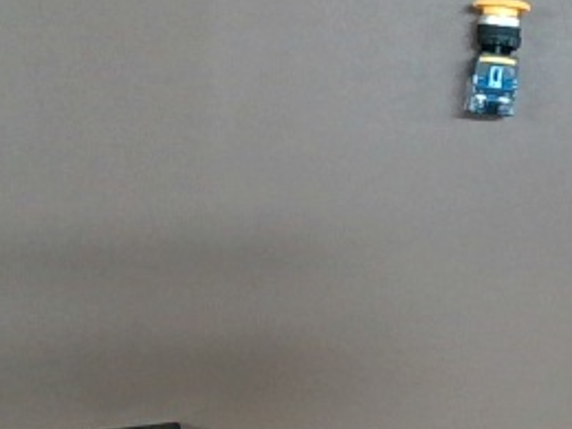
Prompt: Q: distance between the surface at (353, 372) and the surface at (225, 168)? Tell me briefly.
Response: Best guess: 0.175 meters.

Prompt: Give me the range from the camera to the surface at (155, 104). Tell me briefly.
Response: About 0.613 meters.

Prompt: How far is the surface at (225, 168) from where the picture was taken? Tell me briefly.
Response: Approximately 0.613 meters.

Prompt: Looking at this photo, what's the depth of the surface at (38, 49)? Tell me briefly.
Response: The depth is 0.617 meters.

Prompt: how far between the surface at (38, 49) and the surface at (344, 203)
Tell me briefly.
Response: Just about 0.240 meters.

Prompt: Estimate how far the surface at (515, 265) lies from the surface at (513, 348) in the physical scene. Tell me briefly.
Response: Straight line: 0.062 meters.

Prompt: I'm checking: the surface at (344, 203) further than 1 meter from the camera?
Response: no

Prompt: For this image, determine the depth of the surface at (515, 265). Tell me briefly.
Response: Approximately 0.601 meters.

